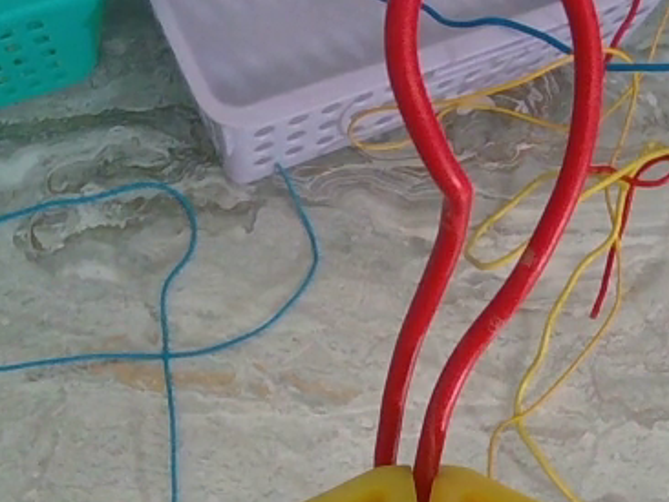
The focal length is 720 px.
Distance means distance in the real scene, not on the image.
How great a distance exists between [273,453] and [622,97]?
10.17 inches

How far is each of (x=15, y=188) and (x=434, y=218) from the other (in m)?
0.190

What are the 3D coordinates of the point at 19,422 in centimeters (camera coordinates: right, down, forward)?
(-12.5, 6.9, 30.1)

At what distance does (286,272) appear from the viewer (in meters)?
0.330

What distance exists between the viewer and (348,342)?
1.056ft

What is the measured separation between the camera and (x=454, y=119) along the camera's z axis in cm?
36.5

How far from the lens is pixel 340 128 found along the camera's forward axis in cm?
32.0

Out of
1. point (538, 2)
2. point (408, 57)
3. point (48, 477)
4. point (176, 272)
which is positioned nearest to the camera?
point (408, 57)

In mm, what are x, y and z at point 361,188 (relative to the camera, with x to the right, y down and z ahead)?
(13, -30, 347)

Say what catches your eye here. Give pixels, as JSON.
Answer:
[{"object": "red cable", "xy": [589, 77]}]

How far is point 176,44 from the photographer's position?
0.884 ft

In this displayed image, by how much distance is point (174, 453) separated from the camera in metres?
0.301

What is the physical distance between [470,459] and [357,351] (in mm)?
68

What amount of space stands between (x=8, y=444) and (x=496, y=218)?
0.233m

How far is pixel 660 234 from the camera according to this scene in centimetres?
35.3

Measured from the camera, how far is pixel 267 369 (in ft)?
1.035

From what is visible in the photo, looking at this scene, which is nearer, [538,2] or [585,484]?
[585,484]

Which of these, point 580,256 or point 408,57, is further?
point 580,256
